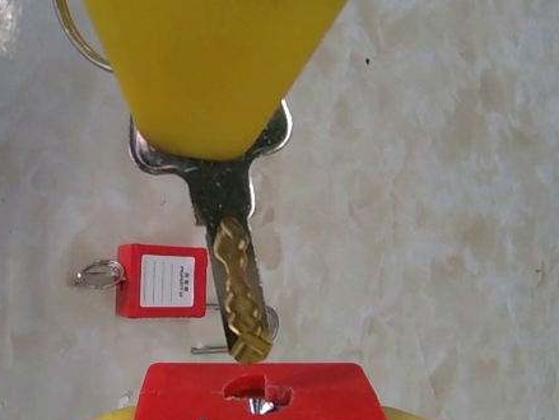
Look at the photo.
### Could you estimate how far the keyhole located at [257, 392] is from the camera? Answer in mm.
It's roughly 81 millimeters from the lens.

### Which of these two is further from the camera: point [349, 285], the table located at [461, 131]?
The table located at [461, 131], it's more distant.

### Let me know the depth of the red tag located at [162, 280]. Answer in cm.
That's 25.7 centimeters.

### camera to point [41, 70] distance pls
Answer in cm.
About 25.4 centimeters.

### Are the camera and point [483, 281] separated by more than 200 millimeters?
yes

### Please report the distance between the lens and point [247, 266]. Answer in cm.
Close to 7.5 centimeters.

